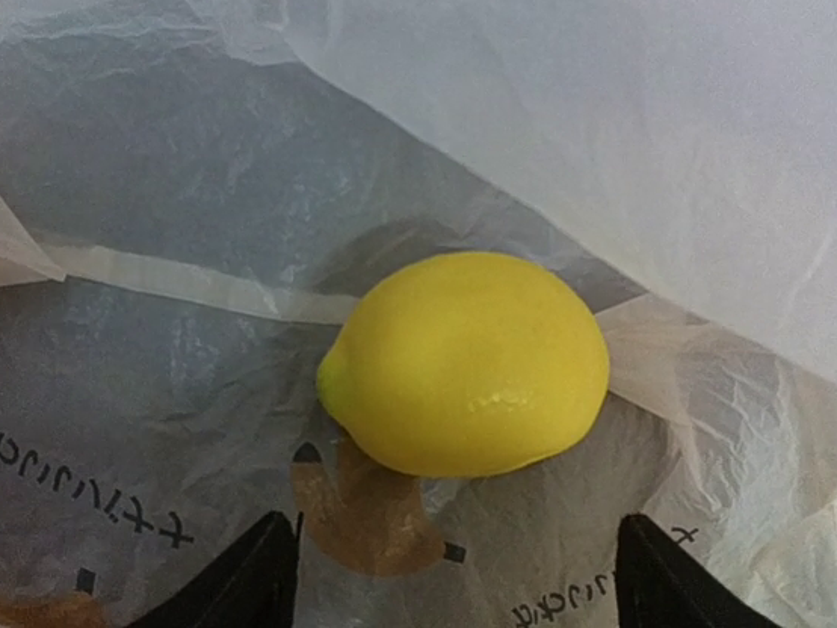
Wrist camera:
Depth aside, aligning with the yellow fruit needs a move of 4 mm right and 18 mm up.
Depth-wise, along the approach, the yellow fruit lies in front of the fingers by 23 mm.
